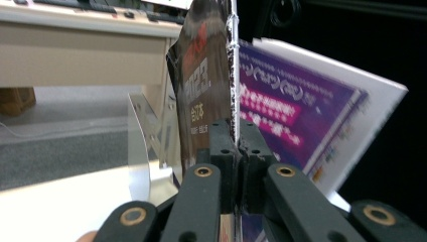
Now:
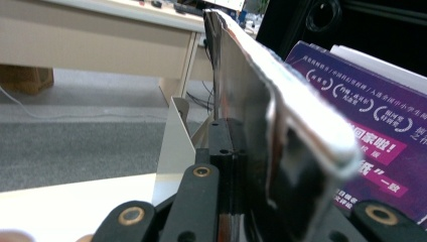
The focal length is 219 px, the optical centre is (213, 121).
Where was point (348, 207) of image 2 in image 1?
hidden
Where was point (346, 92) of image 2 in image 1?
[262, 73]
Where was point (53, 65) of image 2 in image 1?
[34, 84]
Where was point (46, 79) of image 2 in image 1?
[28, 98]
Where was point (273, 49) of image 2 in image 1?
hidden
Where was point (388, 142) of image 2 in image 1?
[290, 108]
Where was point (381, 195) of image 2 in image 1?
[289, 148]
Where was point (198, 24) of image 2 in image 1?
[172, 30]
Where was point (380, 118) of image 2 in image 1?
[284, 90]
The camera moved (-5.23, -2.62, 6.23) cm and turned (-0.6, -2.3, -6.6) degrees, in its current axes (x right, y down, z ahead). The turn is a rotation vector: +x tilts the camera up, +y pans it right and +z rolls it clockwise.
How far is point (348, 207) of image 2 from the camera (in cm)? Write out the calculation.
In image 1: hidden, so can't triangulate
Depth ≈ 20.6 cm
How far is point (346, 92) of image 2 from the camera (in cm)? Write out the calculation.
In image 1: (262, 73)
Lens distortion: small
Corrected for the turn = (262, 73) rotated by (0.6, 2.3, 6.6) degrees = (277, 77)
Shift in x = 277 - 346 = -69 px
Pixels from centre = 277 - 213 = 64 px
Depth = (focal length * move right - pixels from centre * move ahead) / shift = (219 * (-5.23) - 64 * 6.23) / (-69) = (-1145.37 - 398.72) / (-69) = -1544.09 / (-69) = 22.4 cm
